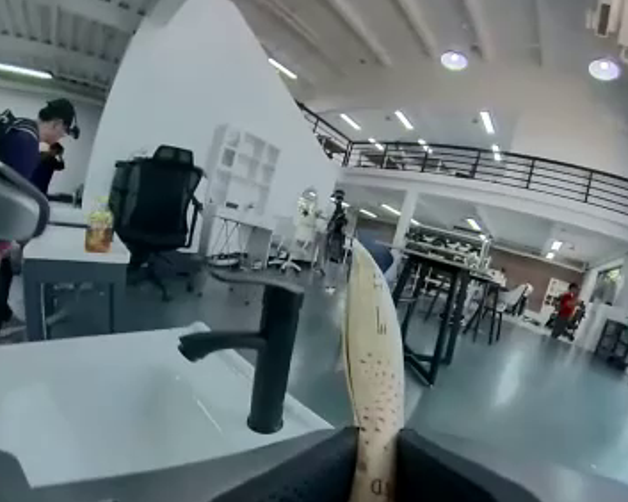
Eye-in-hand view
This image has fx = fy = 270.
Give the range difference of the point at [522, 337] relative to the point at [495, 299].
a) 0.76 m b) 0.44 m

a

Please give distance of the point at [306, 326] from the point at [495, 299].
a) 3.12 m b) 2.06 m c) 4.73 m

b

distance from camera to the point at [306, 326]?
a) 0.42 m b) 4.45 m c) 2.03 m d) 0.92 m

c

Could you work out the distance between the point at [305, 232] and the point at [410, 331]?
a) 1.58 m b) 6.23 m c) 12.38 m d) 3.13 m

d

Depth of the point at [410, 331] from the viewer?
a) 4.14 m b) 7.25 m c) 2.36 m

c

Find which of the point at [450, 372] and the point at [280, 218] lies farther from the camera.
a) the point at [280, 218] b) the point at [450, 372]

a

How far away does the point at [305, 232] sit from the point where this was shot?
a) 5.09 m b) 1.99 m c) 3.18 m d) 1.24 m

a

